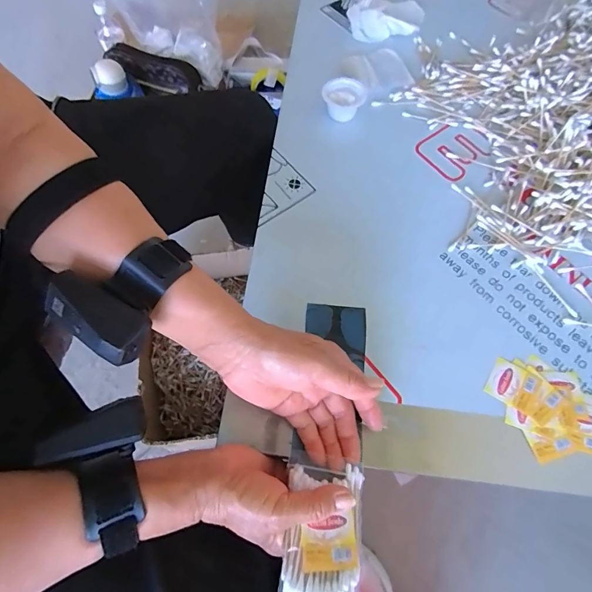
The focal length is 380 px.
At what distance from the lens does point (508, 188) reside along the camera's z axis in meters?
0.447

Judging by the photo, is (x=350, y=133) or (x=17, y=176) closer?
(x=17, y=176)

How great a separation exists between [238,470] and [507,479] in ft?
0.748

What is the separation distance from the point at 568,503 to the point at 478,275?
1.950 feet

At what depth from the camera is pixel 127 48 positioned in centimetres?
94.5

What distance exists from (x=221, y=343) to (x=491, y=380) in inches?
10.13

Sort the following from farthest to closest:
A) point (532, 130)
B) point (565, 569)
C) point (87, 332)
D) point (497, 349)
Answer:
point (565, 569), point (532, 130), point (497, 349), point (87, 332)

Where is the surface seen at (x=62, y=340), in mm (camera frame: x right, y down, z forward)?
(-246, 47, 401)

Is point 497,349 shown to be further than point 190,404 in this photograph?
No

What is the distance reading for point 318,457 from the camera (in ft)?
1.028

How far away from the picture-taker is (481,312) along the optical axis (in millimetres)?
389

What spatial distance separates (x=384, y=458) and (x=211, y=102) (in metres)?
0.485

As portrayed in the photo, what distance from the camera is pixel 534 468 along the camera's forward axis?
328mm

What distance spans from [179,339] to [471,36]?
0.587m

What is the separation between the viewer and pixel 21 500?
9.28 inches

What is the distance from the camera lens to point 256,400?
30.4 cm

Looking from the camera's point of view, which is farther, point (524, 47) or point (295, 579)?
point (524, 47)

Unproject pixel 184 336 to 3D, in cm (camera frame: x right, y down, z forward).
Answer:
(-8.2, 3.0, 28.1)

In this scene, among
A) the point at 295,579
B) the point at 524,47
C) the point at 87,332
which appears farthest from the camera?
the point at 524,47

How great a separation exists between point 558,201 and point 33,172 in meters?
0.479

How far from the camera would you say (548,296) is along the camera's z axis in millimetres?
393

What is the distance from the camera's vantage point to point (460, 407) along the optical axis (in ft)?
1.144

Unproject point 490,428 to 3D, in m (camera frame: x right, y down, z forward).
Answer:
(0.174, 0.119, 0.341)
